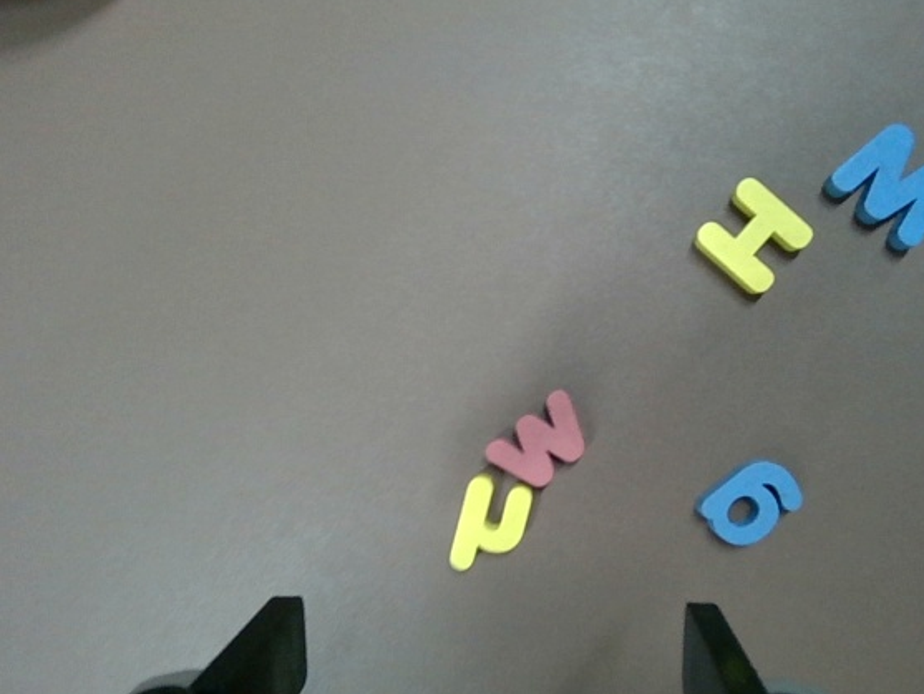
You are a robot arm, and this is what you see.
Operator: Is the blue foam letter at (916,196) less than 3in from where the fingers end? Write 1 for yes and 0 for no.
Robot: 0
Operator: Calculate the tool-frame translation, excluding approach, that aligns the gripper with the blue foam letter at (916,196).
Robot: right: 5.7in; up: 4.9in
